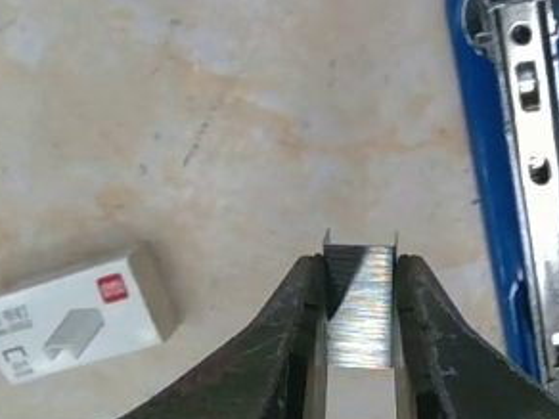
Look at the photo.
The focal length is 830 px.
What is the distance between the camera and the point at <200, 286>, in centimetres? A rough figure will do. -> 28 cm
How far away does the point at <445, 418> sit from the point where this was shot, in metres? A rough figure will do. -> 0.08 m
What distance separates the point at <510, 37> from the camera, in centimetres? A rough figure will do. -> 21 cm
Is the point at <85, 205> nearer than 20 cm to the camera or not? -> No
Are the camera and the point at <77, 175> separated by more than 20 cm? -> Yes
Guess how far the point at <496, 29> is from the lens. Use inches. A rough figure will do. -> 8 in
